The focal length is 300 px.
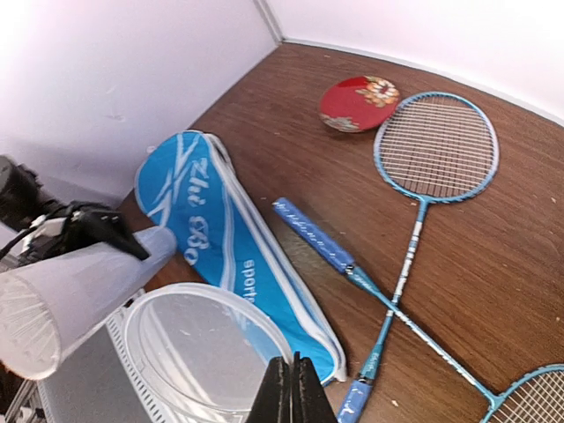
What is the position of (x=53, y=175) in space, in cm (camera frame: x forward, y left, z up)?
(59.8, 59.2, 8.6)

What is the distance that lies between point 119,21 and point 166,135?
13.54 inches

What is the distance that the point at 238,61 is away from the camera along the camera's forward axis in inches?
31.75

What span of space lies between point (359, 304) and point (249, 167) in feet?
1.09

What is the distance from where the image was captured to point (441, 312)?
324 millimetres

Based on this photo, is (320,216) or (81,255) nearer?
(81,255)

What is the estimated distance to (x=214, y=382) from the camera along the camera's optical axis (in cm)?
9.7

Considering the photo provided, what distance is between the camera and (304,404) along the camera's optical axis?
0.06 meters

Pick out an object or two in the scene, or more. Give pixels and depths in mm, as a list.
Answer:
- lid (204,352): 101 mm
- bag (216,233): 508 mm

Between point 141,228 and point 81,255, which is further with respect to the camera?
point 141,228

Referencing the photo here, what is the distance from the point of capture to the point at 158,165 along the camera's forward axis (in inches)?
26.90

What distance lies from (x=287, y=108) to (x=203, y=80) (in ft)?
1.03

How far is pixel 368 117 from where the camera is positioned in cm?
51.2

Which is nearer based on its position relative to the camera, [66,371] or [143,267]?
[143,267]

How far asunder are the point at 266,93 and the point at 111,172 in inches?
18.17

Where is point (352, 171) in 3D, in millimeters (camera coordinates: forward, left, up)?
(479, -107, 62)

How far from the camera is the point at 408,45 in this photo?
21.16 inches

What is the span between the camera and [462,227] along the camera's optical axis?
1.190 feet
